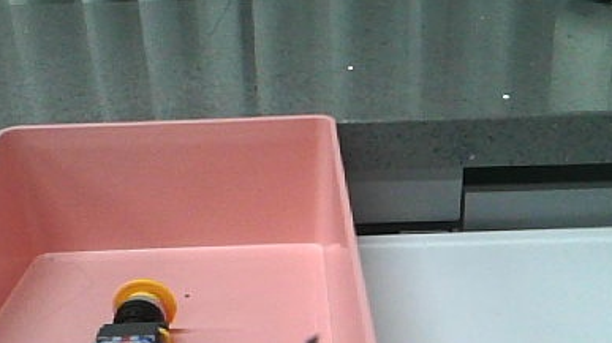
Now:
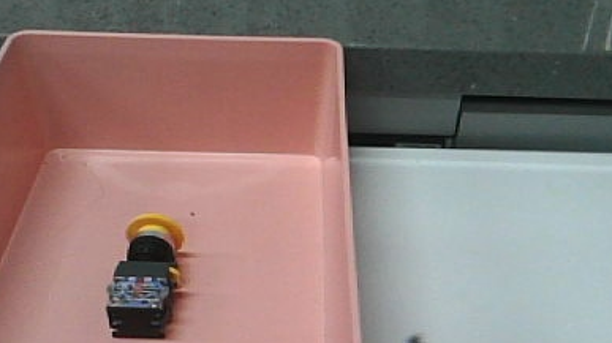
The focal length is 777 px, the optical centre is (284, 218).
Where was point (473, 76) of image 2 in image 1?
[471, 146]
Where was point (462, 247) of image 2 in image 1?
[483, 310]
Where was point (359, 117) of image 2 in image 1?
[361, 205]
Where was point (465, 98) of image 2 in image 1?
[466, 174]
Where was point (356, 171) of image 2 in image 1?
[361, 254]
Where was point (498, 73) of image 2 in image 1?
[497, 143]
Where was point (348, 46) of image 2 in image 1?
[341, 122]
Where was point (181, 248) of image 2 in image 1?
[173, 322]
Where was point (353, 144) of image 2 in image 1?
[358, 230]
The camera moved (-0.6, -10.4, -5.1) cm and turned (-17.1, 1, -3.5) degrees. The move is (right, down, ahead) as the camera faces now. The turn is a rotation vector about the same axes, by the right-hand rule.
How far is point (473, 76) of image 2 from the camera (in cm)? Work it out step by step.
Same point in image 1: (471, 146)
Lens distortion: small
Corrected for the turn = (471, 146) rotated by (17.1, -1, 3.5) degrees = (482, -89)
Parallax in y = -89 - 76 = -165 px
Pixels from centre = -89 - 218 = -307 px
Depth = (focal length × move down - pixels from centre × move ahead) / parallax = (777 × (-10.4) - (-307) × (-5.1)) / (-165) = (-8080.8 - 1565.7) / (-165) = -9646.5 / (-165) = 58.5 cm
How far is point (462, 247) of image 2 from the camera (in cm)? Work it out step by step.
Same point in image 1: (483, 310)
Lens distortion: small
Corrected for the turn = (483, 310) rotated by (17.1, -1, 3.5) degrees = (471, 88)
Parallax in y = 88 - 247 = -159 px
Pixels from centre = 88 - 218 = -130 px
Depth = (focal length × move down - pixels from centre × move ahead) / parallax = (777 × (-10.4) - (-130) × (-5.1)) / (-159) = (-8080.8 - 663) / (-159) = -8743.8 / (-159) = 55.0 cm
